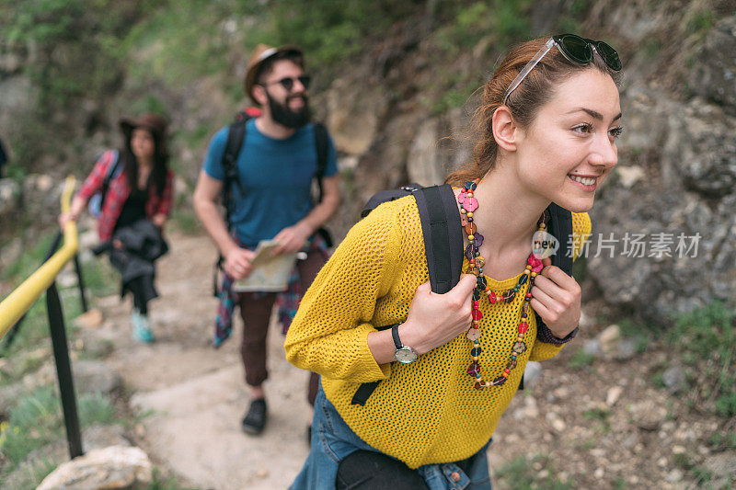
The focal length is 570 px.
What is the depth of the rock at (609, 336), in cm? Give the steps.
Edges: (619, 326), (600, 346)
Physical size: about 17.8 cm
Apparent size = sqrt((619 - 600)^2 + (346 - 326)^2) = 28 px
Distance from the camera = focal length * physical size / apparent size = 570 * 17.8 / 28 = 362.4 cm
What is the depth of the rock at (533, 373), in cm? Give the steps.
Edges: (534, 361), (527, 388)
Physical size: about 17.9 cm
Apparent size = sqrt((534 - 527)^2 + (388 - 361)^2) = 28 px
Distance from the camera = focal length * physical size / apparent size = 570 * 17.9 / 28 = 364.4 cm
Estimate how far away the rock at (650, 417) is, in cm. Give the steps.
Edges: (629, 412), (666, 412)
Physical size: about 20.8 cm
Apparent size = 666 - 629 = 37 px
Distance from the camera = focal length * physical size / apparent size = 570 * 20.8 / 37 = 320.4 cm
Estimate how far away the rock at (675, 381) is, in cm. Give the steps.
Edges: (674, 366), (674, 393)
Physical size: about 15.0 cm
Apparent size = 393 - 366 = 27 px
Distance from the camera = focal length * physical size / apparent size = 570 * 15.0 / 27 = 316.7 cm
